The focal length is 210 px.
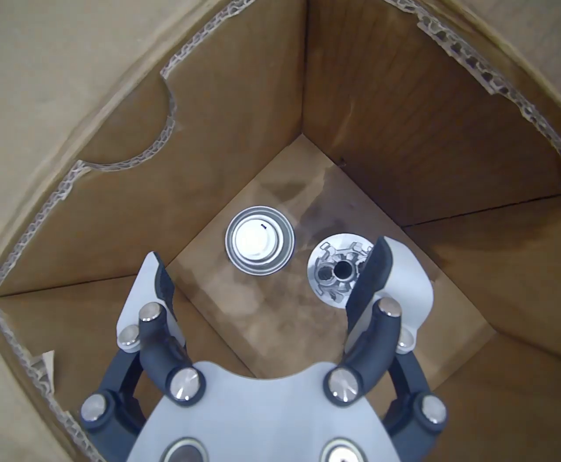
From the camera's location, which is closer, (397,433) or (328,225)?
(397,433)

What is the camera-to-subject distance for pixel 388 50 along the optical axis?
0.288 feet

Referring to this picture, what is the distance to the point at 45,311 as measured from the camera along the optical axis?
112 mm

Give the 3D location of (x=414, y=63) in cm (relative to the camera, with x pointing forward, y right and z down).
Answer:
(8.3, 6.1, -7.3)

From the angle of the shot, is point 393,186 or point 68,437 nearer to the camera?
point 68,437

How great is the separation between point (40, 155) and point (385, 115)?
6.58 inches

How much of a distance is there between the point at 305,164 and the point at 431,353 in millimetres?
229

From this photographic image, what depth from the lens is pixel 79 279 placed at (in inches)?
5.54

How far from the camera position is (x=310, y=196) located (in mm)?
223

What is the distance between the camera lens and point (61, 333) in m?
0.112

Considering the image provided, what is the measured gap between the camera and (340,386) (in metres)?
0.056

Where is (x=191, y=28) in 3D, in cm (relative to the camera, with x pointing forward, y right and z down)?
(7.7, -3.2, -8.0)

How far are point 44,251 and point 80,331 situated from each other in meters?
0.053

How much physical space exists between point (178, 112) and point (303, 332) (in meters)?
0.216

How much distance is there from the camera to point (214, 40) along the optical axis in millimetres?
84

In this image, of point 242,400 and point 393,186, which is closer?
point 242,400

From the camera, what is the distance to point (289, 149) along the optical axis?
22.6cm
